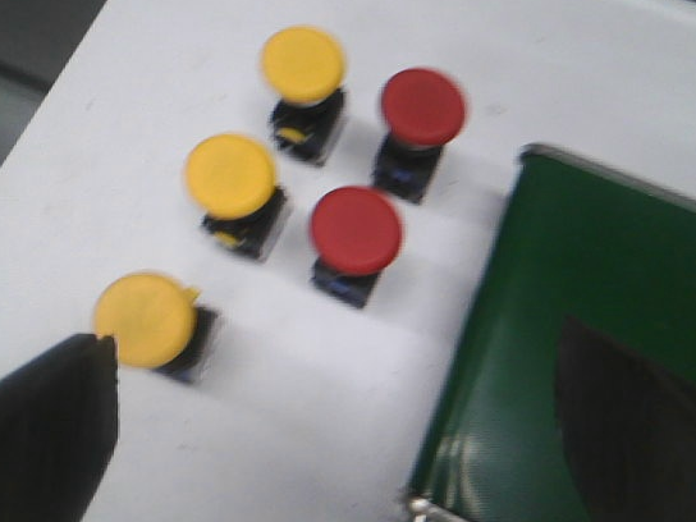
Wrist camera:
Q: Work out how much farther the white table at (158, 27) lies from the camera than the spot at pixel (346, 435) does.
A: Approximately 5.6 centimeters
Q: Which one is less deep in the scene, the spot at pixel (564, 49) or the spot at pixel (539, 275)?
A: The spot at pixel (539, 275)
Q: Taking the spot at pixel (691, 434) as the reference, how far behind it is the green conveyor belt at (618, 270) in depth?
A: Approximately 17.8 centimeters
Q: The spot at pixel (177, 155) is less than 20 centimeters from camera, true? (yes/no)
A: No
